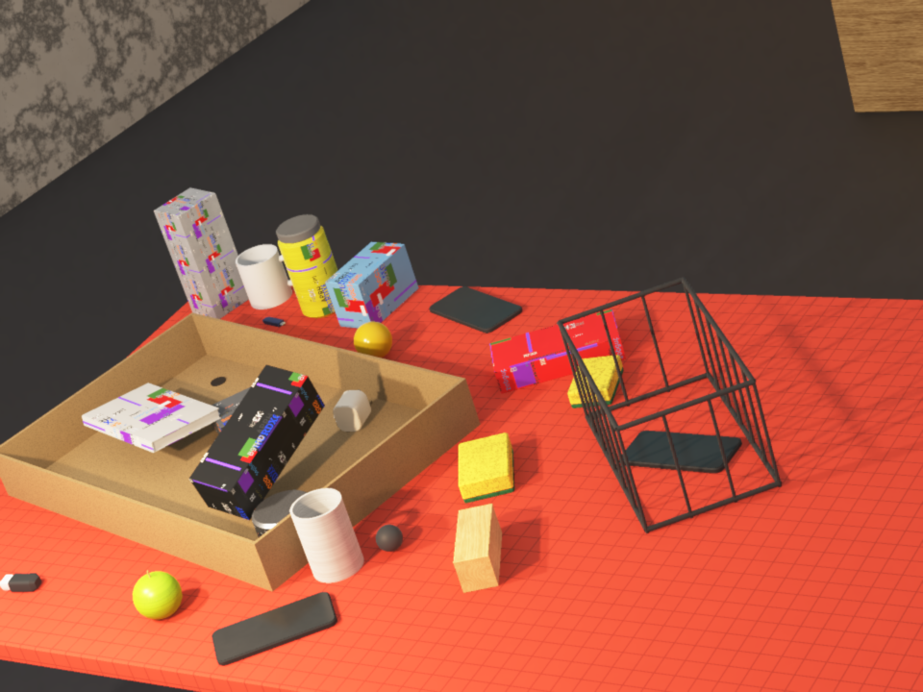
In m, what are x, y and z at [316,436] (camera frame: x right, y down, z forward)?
(-0.203, 0.128, 3.203)

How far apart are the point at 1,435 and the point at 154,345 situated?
1.538 m

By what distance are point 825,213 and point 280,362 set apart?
1704 millimetres

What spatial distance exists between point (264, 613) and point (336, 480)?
0.207m

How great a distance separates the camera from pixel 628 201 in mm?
5024

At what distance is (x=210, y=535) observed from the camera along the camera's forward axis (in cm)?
293.2

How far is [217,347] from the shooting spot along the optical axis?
3.489 meters

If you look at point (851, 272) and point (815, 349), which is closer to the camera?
point (815, 349)

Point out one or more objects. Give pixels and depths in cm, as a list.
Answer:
- jar [308, 263]: 347.7 cm
- box [257, 441]: 300.5 cm

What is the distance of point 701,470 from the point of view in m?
2.854

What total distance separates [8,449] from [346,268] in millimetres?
576

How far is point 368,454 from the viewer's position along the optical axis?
297.5 cm

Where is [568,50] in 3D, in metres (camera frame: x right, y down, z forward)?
(0.277, -0.763, 5.888)

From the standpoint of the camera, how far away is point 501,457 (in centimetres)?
296.2

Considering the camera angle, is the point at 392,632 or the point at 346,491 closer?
the point at 392,632

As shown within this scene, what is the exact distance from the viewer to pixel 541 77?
578.2 centimetres

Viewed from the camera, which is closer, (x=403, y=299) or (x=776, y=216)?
(x=403, y=299)

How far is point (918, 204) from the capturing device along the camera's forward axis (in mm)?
4639
